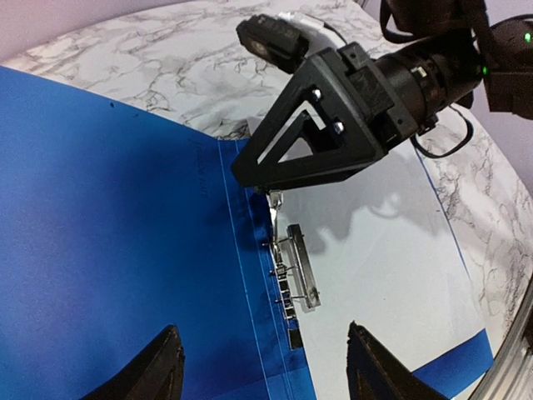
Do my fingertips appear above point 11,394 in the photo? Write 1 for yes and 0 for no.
1
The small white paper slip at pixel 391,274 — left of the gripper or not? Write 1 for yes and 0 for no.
0
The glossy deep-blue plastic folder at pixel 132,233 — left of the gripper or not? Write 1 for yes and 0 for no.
1
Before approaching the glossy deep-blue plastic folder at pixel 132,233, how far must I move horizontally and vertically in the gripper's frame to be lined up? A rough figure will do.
left: 0.11 metres, down: 0.04 metres
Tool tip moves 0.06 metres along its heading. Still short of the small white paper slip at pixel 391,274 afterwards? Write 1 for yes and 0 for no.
1
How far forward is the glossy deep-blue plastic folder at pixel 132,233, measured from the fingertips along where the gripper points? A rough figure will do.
0.13 metres
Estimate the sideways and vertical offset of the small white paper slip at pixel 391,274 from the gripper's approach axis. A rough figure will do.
right: 0.12 metres, down: 0.09 metres
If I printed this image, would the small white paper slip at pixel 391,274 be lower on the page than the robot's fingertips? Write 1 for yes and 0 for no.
0
